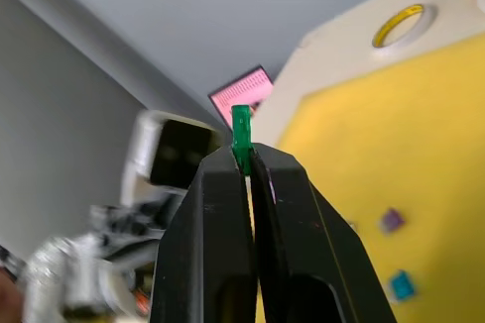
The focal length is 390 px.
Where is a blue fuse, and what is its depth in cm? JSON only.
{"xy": [402, 288], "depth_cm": 25.2}
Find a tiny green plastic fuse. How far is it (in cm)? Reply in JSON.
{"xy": [241, 113], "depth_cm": 10.1}
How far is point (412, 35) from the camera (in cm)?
51.4
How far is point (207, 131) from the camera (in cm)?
24.0
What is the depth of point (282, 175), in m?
0.073
